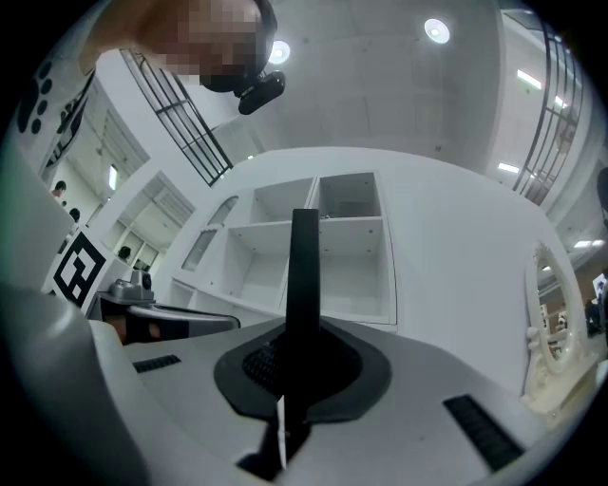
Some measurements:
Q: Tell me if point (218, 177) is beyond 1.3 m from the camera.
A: Yes
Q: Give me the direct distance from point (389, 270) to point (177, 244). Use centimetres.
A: Approximately 217.7 cm.
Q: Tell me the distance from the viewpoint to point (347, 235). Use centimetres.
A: I'd estimate 55.2 cm.
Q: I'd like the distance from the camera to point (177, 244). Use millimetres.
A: Around 1473 mm.
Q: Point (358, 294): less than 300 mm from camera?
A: No
